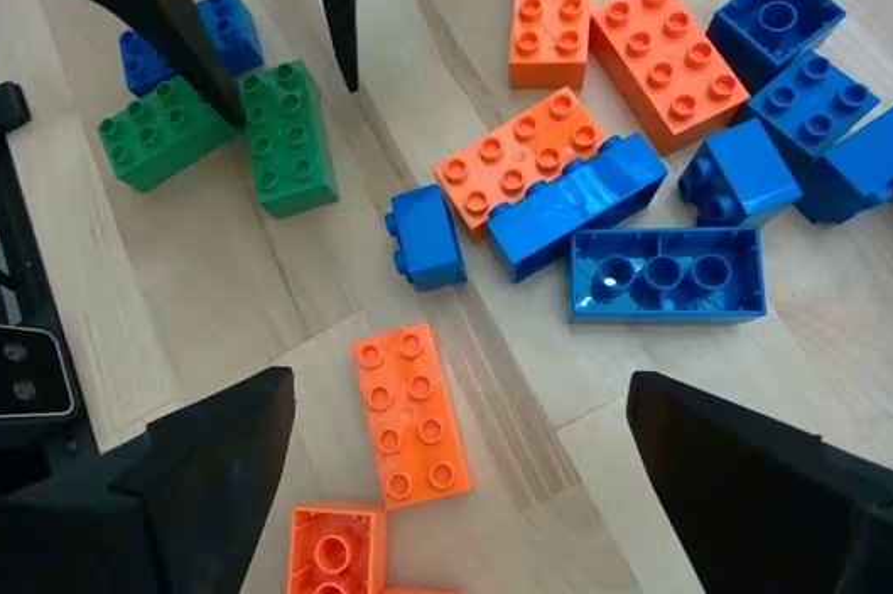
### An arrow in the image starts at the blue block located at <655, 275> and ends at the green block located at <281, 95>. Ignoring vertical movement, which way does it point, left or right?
left

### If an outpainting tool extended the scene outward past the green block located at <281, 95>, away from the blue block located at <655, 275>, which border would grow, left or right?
left

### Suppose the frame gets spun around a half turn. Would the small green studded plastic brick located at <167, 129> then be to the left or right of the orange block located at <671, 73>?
right

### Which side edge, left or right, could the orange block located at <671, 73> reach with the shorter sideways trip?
right

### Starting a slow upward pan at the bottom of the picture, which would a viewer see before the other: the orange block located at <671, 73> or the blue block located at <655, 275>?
the blue block

